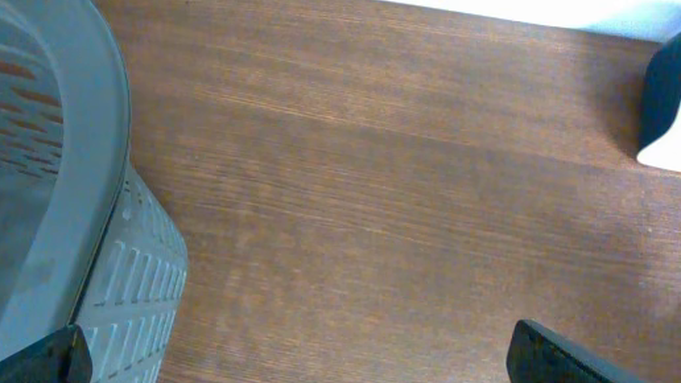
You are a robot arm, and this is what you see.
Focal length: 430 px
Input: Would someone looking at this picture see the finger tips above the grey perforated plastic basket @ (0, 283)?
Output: no
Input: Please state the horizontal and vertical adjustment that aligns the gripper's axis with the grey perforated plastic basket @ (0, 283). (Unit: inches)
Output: 10 inches to the left, then 6 inches down
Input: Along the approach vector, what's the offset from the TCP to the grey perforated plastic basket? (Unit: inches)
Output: 9 inches
